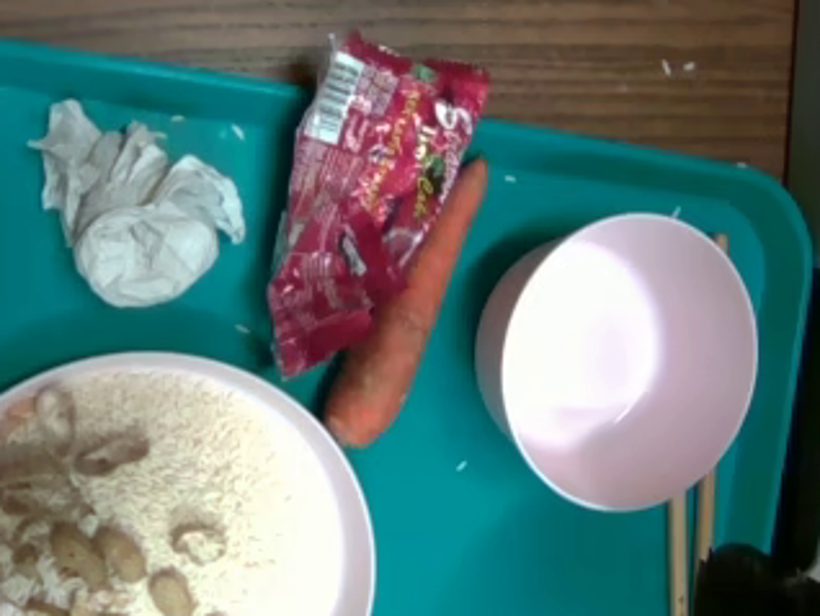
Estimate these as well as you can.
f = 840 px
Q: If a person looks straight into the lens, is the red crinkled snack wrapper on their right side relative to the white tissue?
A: no
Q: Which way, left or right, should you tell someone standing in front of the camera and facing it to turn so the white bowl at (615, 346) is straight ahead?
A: left
